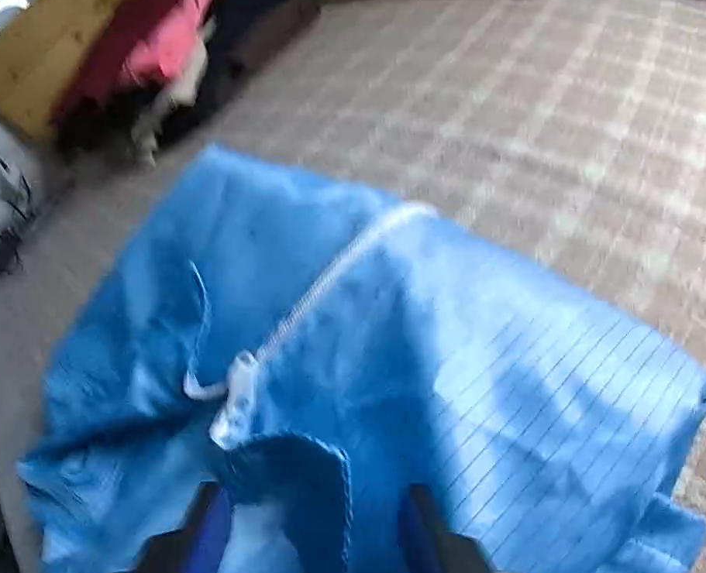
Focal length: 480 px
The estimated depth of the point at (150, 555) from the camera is 0.08 metres.
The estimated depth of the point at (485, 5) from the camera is 0.39 metres.
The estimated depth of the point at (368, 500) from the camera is 0.13 metres.
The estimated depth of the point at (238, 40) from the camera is 0.46 metres.
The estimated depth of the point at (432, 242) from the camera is 0.19 metres.
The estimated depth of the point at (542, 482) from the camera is 0.12 metres.
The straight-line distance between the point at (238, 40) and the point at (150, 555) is 0.51 metres.
